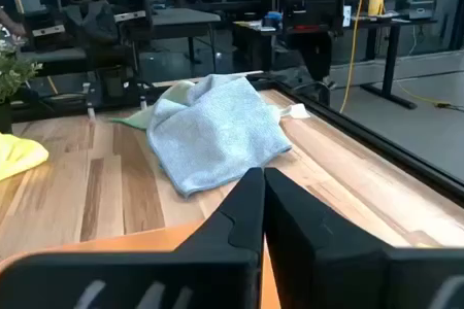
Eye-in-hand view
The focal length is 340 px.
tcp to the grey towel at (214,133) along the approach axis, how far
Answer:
Roughly 13.2 in
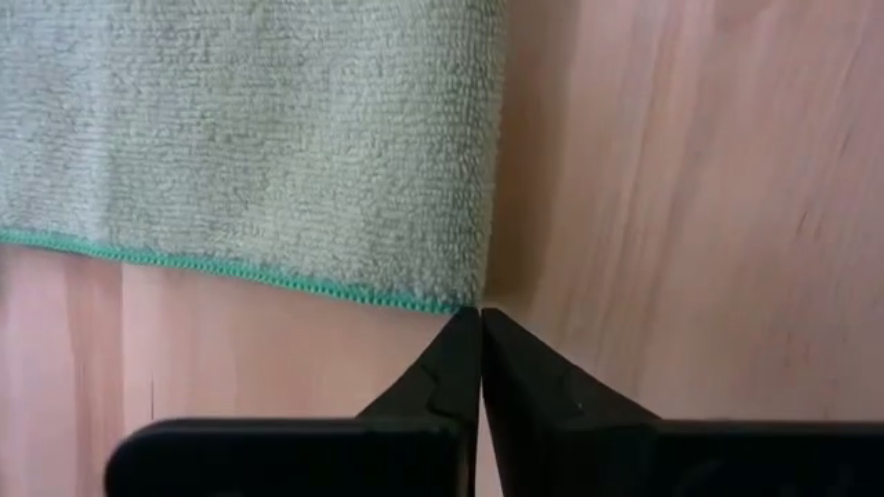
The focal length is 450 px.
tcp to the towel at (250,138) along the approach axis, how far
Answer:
Roughly 0.7 in
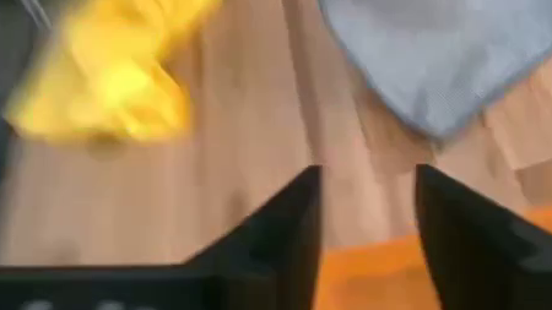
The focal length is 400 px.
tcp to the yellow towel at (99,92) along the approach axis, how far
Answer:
Roughly 9.8 in
